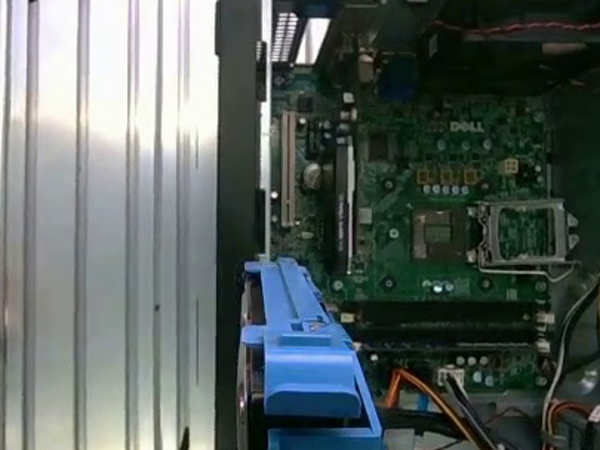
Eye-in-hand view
[request] Please tell me whether the spot at (332, 3) or the spot at (553, 190) is farther from the camera.
A) the spot at (553, 190)
B) the spot at (332, 3)
[reply] A
[request] Which is nearer in depth, the spot at (582, 58) or the spot at (488, 415)?
A) the spot at (582, 58)
B) the spot at (488, 415)
[reply] A
[request] Along the viewing direction, how far away is the spot at (94, 253)?
A) 18 inches
B) 36 inches
C) 12 inches
D) 25 inches
[reply] A
[request] What's the depth to the spot at (122, 317)?
A) 32 inches
B) 18 inches
[reply] B
